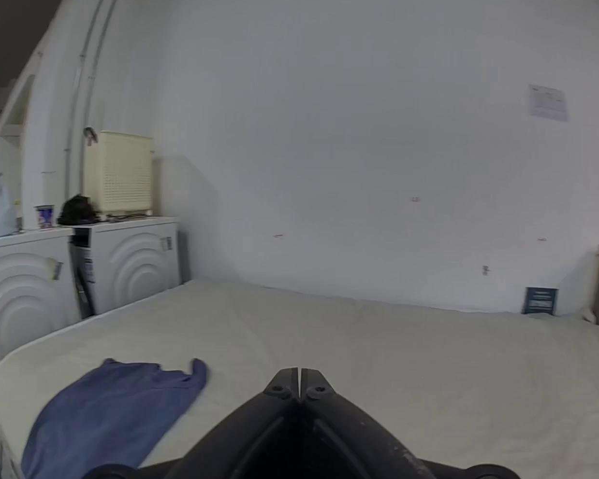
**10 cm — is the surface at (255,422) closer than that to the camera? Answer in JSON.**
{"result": true}

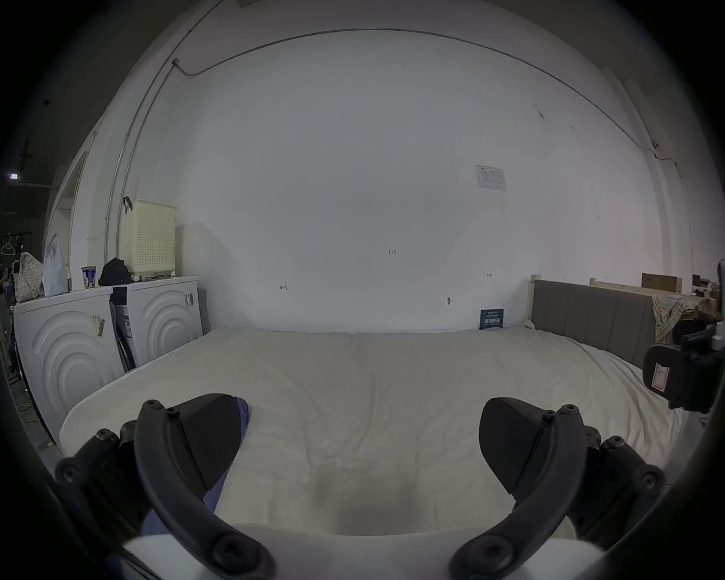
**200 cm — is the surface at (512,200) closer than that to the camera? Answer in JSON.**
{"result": true}

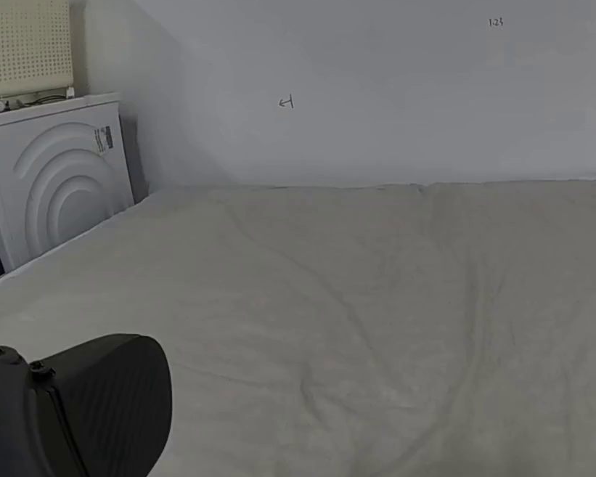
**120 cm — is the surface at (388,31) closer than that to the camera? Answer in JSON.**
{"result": true}

